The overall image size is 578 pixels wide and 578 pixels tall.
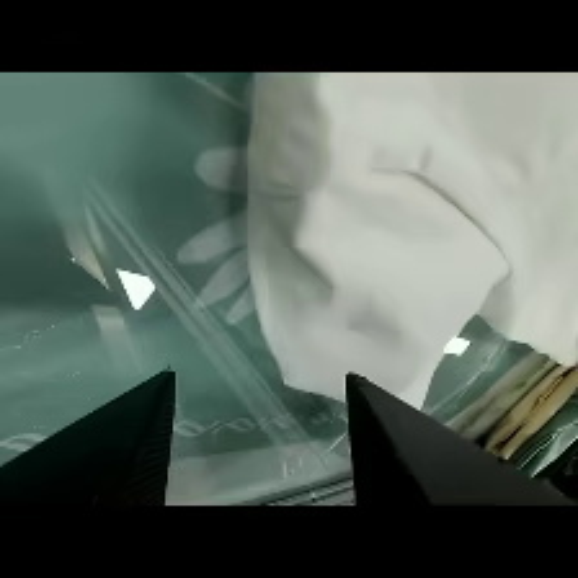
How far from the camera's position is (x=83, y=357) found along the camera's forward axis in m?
0.18

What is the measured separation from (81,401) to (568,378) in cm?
71.0

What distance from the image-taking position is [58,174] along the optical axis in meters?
0.14

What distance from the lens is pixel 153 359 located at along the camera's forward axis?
0.21m

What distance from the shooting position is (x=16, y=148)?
12.8cm

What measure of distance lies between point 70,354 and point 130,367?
25 mm

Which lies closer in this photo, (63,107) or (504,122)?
(63,107)

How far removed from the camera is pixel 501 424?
2.563 ft

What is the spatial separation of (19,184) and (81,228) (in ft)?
0.07

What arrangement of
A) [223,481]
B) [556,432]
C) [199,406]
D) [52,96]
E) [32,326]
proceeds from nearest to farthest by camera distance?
[52,96] → [32,326] → [199,406] → [223,481] → [556,432]

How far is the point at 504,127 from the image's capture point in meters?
0.25

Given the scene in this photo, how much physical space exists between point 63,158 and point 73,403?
0.292ft

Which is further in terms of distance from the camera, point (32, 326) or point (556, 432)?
point (556, 432)

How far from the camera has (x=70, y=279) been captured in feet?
0.53

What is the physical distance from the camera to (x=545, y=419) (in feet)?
2.52

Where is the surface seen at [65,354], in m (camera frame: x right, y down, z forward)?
(-0.059, 0.016, 0.179)

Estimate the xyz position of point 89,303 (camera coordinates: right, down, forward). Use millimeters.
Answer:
(-50, 1, 171)

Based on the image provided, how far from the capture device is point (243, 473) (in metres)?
0.33

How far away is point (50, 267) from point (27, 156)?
33 mm

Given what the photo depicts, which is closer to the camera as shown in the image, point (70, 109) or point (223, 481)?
point (70, 109)

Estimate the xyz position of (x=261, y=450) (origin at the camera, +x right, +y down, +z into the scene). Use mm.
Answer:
(-4, 78, 319)

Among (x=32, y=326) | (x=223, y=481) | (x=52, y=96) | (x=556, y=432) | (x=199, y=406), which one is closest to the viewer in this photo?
(x=52, y=96)
